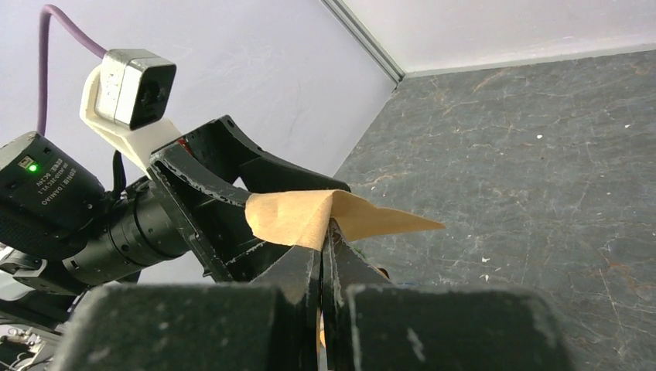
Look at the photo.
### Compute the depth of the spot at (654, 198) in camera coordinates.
34.1cm.

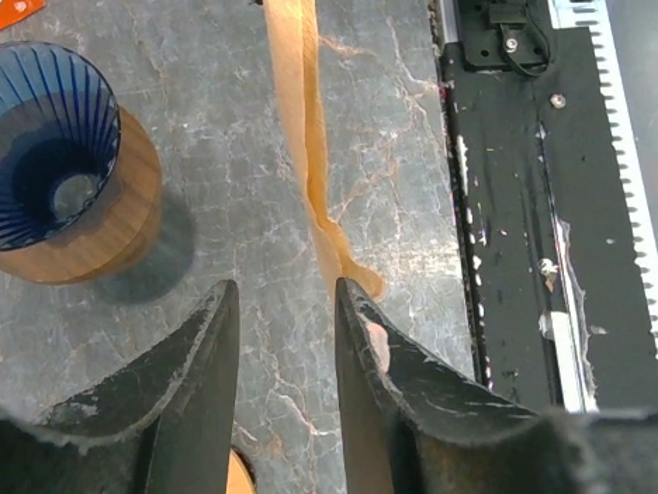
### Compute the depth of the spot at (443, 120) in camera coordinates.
46.4cm.

